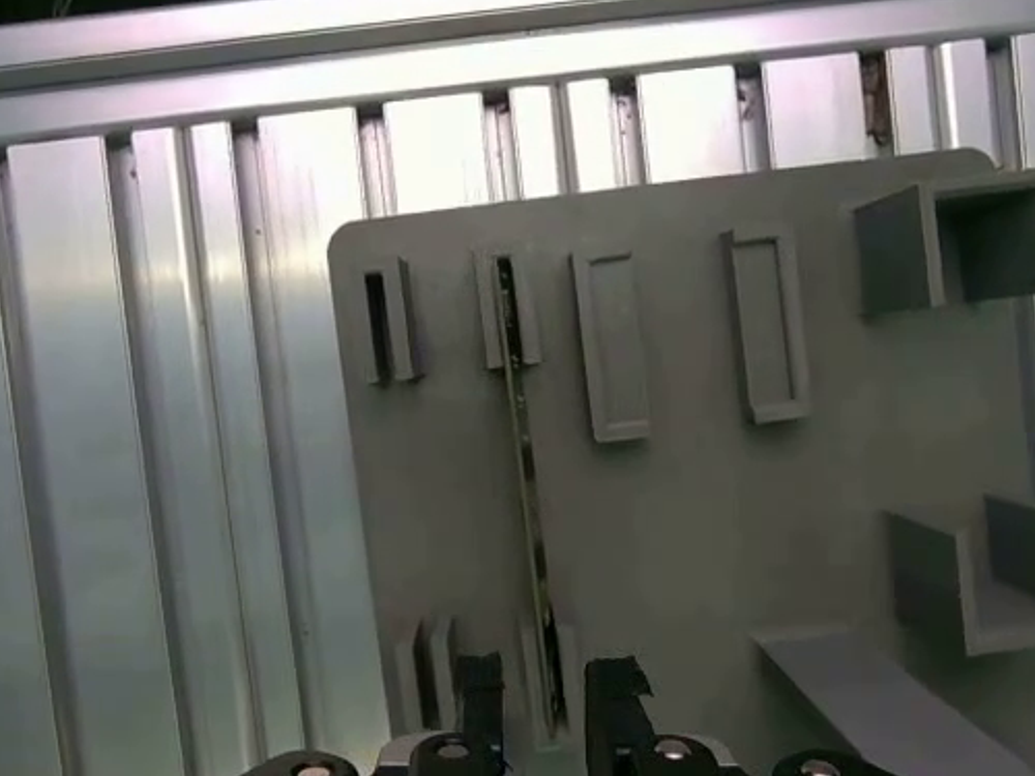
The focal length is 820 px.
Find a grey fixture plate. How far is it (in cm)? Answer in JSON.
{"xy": [715, 499], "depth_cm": 25.1}
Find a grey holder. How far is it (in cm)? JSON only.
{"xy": [1000, 582], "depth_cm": 24.3}
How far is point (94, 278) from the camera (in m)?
0.258
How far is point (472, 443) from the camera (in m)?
0.251
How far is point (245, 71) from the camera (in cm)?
25.6
